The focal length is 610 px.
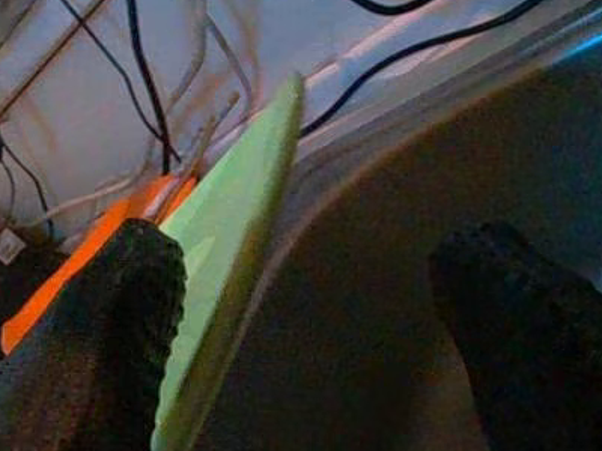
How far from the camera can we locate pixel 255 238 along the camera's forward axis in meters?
0.113

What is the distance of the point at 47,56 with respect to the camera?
21.74 inches

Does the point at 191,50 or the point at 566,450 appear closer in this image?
the point at 566,450

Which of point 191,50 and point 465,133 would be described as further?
point 191,50

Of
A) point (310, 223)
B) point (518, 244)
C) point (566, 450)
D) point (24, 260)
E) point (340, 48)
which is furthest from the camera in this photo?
point (24, 260)

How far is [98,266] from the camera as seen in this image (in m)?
0.080

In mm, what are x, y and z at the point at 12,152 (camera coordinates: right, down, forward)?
(-341, -86, 689)

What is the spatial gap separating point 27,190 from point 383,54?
0.493 m

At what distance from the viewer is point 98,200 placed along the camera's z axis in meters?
0.697

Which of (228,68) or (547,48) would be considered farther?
(228,68)

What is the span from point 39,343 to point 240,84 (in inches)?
18.72

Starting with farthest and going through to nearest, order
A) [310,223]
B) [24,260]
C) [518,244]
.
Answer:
[24,260]
[310,223]
[518,244]

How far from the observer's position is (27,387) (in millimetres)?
61

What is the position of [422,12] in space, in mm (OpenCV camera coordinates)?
(86, -153, 433)

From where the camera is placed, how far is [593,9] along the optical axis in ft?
1.104

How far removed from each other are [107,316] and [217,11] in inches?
17.77

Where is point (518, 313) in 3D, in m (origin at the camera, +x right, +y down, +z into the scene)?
(0.028, 0.011, 0.081)

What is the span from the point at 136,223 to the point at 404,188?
32.8cm

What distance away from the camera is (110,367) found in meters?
0.066

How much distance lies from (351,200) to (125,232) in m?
0.326

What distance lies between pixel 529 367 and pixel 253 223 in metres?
0.056

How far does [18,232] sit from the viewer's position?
28.87 inches

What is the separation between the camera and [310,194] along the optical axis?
42.6 cm
